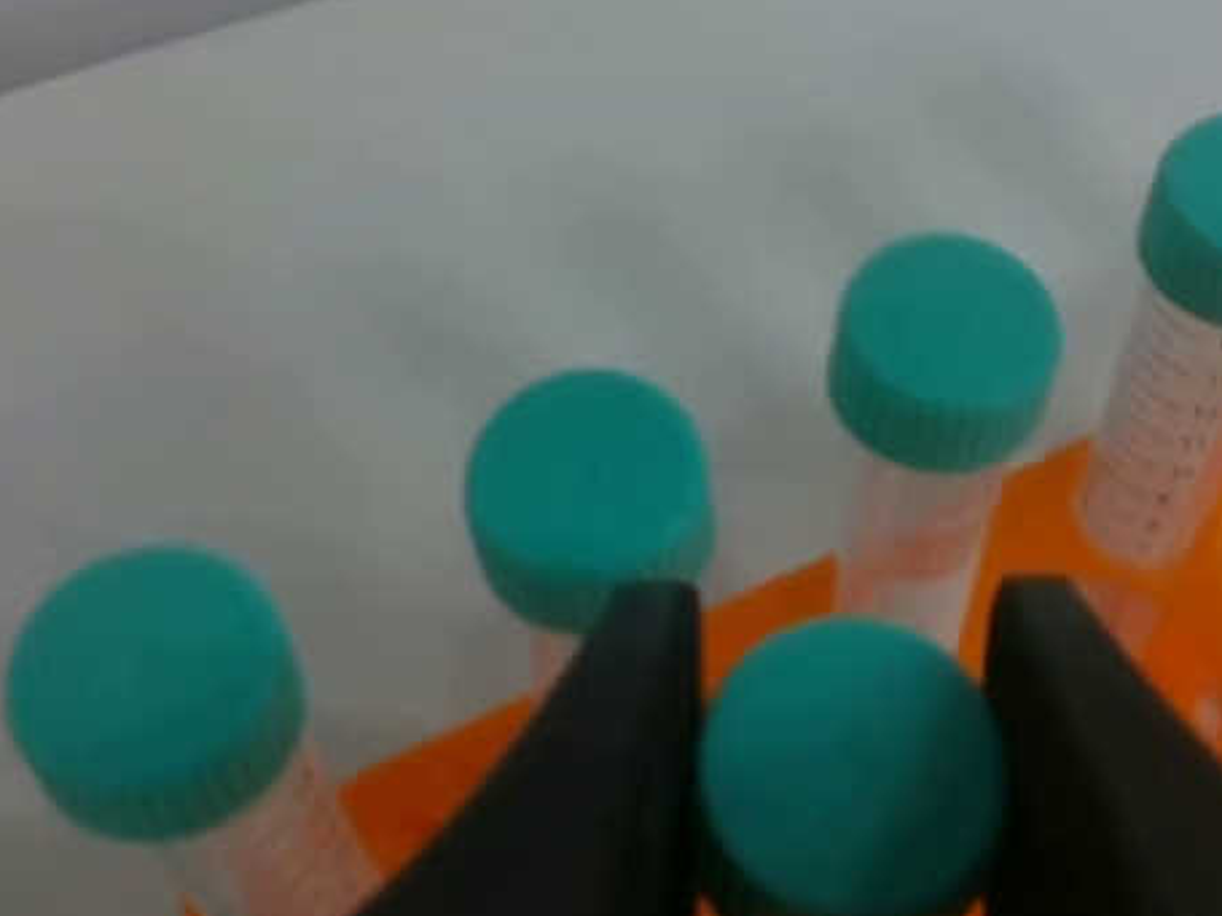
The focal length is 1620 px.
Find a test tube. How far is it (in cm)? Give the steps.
Pixel: (944, 355)
Opposite edges: (830, 397), (1005, 458)
Size in pixels = sqrt((1005 - 830)^2 + (458 - 397)^2) = 185 px
Actual size ≈ 1.6 cm
Depth = focal length * actual size / size in pixels = 1620 * 1.6 / 185 = 14.0 cm
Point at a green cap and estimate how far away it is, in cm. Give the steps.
Pixel: (157, 686)
Opposite edges: (85, 571), (227, 818)
Size in pixels = sqrt((227 - 85)^2 + (818 - 571)^2) = 285 px
Actual size ≈ 2.2 cm
Depth = focal length * actual size / size in pixels = 1620 * 2.2 / 285 = 12.5 cm
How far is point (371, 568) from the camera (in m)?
0.250
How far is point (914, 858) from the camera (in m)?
0.099
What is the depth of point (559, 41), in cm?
31.9
